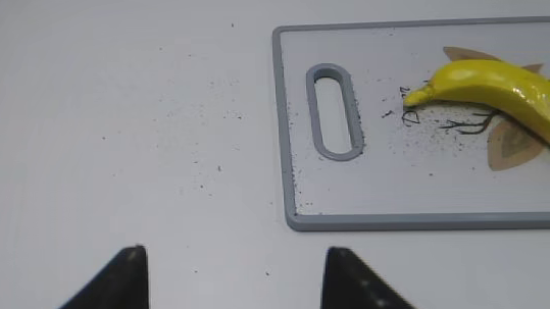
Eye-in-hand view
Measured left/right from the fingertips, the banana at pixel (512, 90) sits 22.3 cm to the right.
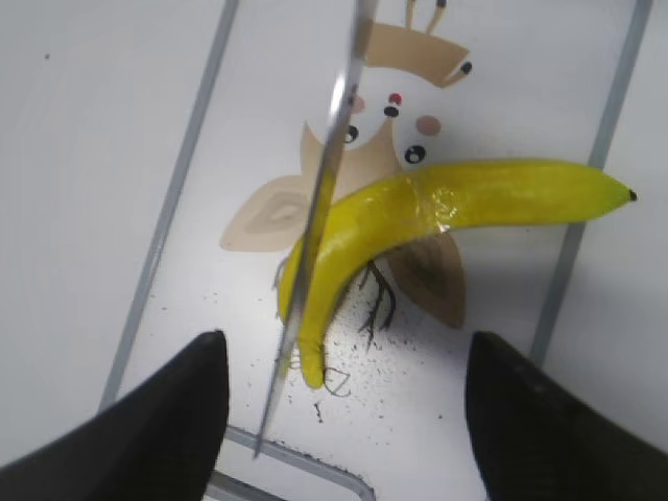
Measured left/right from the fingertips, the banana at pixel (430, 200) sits 4.2 cm to the right.
